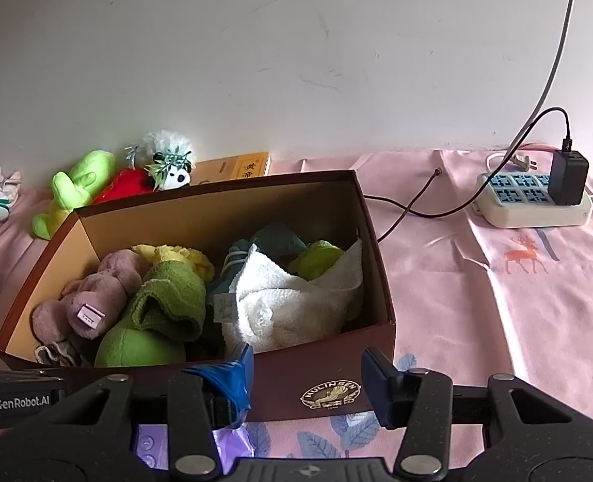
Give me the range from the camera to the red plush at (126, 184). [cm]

About 56.3 centimetres.

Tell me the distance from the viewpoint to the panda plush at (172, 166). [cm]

Somewhere near 58.6 centimetres.

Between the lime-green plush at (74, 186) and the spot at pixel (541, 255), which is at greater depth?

The lime-green plush at (74, 186) sits farther back.

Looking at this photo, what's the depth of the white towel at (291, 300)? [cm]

About 27.2 centimetres from the camera.

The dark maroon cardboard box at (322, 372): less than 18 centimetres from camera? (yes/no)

no

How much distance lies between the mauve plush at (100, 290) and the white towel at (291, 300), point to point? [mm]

I'd say 179 millimetres.

